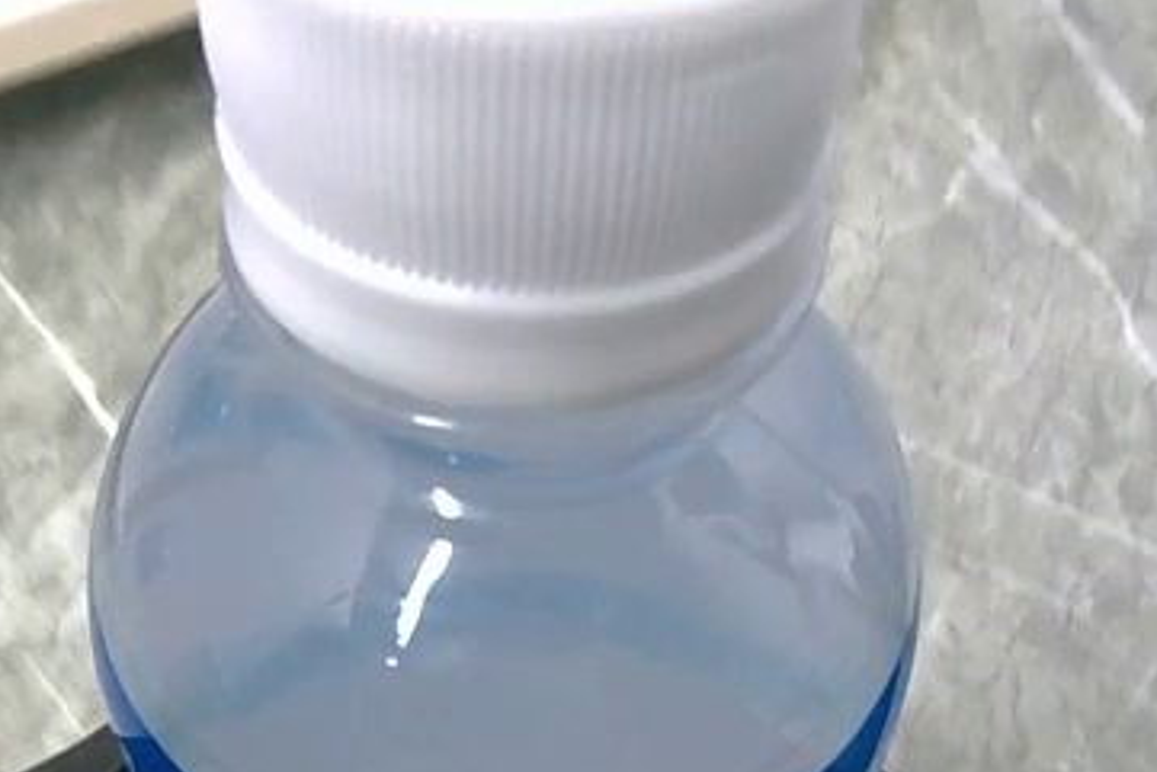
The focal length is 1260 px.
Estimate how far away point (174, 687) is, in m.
0.075
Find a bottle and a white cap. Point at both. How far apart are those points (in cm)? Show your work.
Bottle: pixel (507, 568), depth ≈ 6.8 cm
White cap: pixel (530, 8), depth ≈ 4.6 cm
Gap in the image plane ≈ 2.1 cm
Depth gap = 6.8 − 4.6 = 2.2 cm
Straight-line distance = √(gap in the image plane² + depth gap²) = √(2.1² + 2.2²) = 3.0 cm
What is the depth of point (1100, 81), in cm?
35.0
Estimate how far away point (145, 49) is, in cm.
34.3
